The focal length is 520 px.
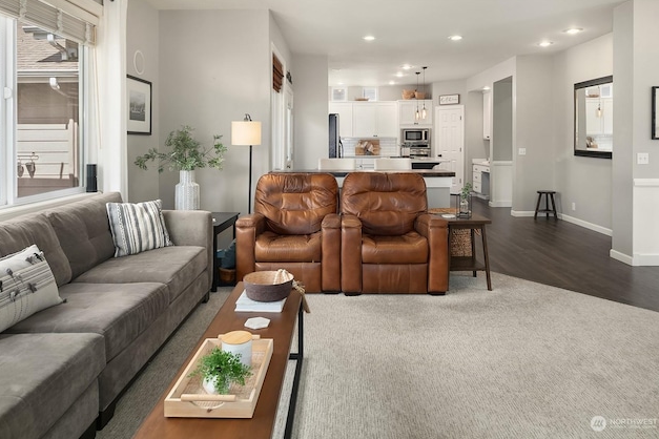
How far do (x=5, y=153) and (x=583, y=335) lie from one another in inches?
155

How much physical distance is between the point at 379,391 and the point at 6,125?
2.87m

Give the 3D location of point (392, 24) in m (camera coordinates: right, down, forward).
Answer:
(0.78, -2.42, 6.45)

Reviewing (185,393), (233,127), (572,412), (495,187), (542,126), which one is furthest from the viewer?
(495,187)

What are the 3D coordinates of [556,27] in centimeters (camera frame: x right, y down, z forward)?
(289, -244, 662)

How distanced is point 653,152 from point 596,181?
2229 mm

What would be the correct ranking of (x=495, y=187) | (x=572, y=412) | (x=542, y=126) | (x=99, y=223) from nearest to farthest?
(x=572, y=412)
(x=99, y=223)
(x=542, y=126)
(x=495, y=187)

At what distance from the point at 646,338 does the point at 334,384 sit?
2089 mm

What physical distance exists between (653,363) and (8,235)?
3.49 m

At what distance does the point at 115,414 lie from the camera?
2357 millimetres

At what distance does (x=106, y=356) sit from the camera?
222 centimetres

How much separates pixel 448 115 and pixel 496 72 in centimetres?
240

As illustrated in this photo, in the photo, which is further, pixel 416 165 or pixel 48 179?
pixel 416 165

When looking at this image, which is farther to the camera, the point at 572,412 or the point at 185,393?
the point at 572,412

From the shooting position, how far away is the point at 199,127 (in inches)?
225

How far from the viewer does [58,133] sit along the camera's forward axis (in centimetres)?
410

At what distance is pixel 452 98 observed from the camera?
1202 cm

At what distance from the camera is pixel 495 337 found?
3.36 m

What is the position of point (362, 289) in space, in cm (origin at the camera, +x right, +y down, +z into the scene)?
(27, 58, 436)

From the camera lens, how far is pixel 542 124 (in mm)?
8805

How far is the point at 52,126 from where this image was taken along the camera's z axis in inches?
158

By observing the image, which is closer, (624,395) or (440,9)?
(624,395)

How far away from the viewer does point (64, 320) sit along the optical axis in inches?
89.3
